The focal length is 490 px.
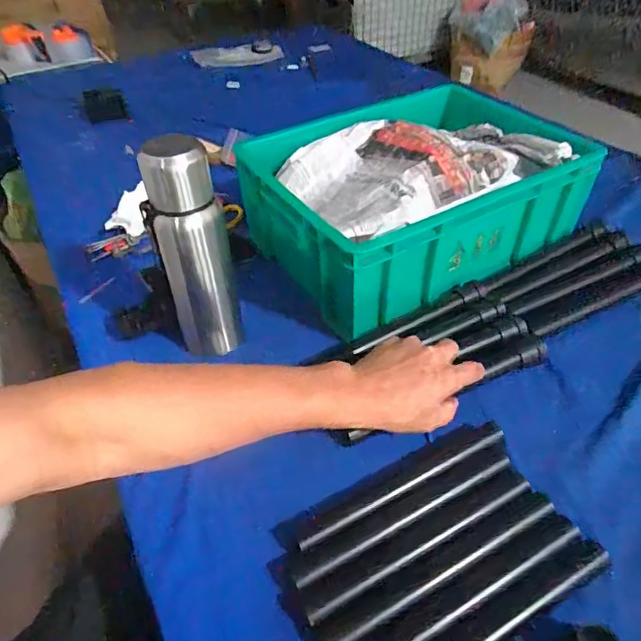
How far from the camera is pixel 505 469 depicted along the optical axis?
1.459 feet

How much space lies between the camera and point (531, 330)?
0.566 m

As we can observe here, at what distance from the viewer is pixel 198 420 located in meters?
0.379

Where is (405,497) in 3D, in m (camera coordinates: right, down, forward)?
(0.075, 0.157, 0.431)

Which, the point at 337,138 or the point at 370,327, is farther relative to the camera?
the point at 337,138

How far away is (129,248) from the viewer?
2.386ft

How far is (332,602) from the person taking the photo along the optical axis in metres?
0.373

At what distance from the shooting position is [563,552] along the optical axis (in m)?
0.391

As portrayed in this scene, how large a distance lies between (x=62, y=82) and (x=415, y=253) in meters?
1.236

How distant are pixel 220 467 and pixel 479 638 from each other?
259 millimetres

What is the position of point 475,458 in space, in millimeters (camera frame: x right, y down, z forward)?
(145, 129, 455)

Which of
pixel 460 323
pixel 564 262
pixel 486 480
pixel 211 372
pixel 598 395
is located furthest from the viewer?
pixel 564 262

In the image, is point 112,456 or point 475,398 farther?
point 475,398

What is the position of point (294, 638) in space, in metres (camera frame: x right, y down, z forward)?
(-0.020, 0.247, 0.378)

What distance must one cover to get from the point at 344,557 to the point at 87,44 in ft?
4.959

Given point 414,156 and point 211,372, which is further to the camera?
point 414,156

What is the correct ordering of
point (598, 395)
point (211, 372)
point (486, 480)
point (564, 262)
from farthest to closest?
point (564, 262)
point (598, 395)
point (486, 480)
point (211, 372)

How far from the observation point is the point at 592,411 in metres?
0.500

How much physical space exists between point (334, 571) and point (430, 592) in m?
0.076

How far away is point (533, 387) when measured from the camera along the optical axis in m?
0.516

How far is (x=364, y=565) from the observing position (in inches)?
15.40

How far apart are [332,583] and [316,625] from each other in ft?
0.101

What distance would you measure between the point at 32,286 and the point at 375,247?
1.040 m
